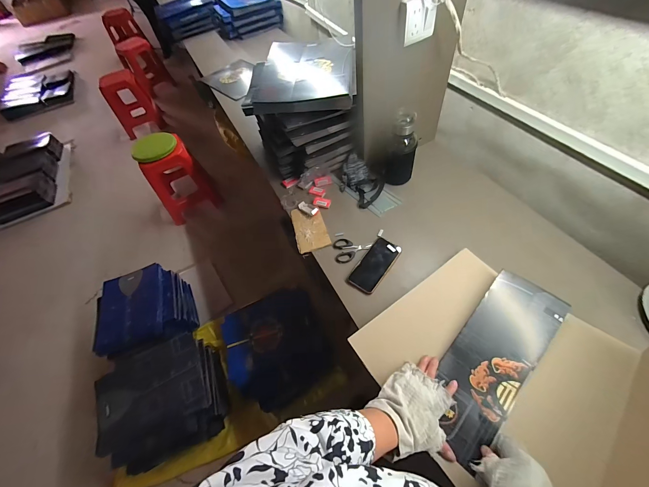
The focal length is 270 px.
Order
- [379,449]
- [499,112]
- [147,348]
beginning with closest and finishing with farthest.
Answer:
1. [379,449]
2. [499,112]
3. [147,348]

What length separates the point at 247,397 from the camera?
3.975 feet

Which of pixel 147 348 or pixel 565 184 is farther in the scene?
pixel 147 348

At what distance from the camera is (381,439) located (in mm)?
446

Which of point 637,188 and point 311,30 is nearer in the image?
point 637,188

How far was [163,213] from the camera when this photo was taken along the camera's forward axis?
228.2 cm

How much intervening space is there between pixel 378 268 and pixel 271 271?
1053 millimetres

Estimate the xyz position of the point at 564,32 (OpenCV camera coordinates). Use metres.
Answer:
(0.551, -0.484, 0.629)

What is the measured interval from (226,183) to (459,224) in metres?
2.118

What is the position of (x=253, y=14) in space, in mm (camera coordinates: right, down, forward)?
(-496, -1608, 1929)

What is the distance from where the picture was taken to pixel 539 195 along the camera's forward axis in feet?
2.896

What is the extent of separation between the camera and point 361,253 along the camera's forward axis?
30.35 inches

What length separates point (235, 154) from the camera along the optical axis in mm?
2366

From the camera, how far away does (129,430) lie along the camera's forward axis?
3.519 feet

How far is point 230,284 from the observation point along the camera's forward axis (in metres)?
1.646

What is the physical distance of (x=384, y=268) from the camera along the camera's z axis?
2.389 feet

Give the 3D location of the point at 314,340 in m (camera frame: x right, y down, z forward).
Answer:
(-0.047, 0.454, 1.279)

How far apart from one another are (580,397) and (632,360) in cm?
12.7

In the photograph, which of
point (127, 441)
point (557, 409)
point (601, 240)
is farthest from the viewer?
point (127, 441)

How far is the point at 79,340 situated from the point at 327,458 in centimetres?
204.7

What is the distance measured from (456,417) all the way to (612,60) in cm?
79.9

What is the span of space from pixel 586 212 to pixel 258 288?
1.476m

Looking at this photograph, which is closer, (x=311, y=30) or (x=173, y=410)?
(x=173, y=410)
